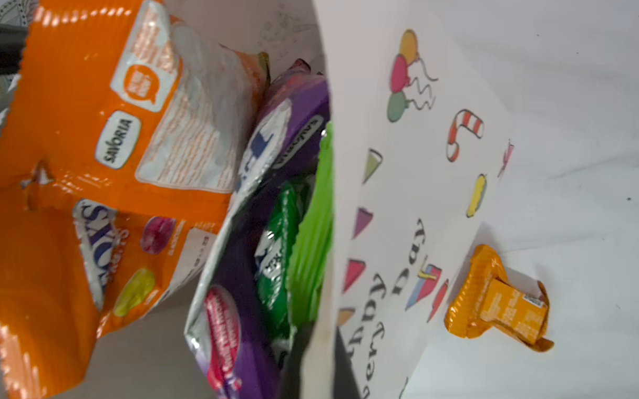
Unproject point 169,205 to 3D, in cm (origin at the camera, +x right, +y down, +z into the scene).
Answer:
(-4.8, 0.1, 11.4)

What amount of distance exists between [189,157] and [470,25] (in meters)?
0.317

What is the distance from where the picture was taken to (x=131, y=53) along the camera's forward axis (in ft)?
0.288

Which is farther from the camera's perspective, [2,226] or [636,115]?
[636,115]

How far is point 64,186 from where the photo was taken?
10.2cm

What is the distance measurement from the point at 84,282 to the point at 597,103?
372 millimetres

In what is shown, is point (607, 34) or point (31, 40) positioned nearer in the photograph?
point (31, 40)

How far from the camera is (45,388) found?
0.104m

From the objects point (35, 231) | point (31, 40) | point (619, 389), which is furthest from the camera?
point (619, 389)

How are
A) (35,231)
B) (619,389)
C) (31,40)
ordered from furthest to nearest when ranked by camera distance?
(619,389)
(35,231)
(31,40)

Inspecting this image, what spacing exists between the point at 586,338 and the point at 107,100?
35.2 centimetres

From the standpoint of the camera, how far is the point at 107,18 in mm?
84

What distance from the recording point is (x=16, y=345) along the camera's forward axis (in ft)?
0.330

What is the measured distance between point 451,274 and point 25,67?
0.171 meters

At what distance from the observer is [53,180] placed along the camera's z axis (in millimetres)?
102

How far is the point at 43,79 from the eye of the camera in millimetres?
88

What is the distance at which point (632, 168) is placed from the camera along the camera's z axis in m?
0.288

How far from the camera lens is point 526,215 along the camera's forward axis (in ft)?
1.002

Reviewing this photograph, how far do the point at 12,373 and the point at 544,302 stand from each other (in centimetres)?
31.5

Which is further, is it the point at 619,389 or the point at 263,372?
the point at 619,389

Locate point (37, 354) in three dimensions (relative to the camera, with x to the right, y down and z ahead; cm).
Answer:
(-7.7, 3.9, 10.3)

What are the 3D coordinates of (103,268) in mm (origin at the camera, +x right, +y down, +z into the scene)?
(-71, 20, 119)

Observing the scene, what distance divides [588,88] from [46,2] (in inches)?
14.63
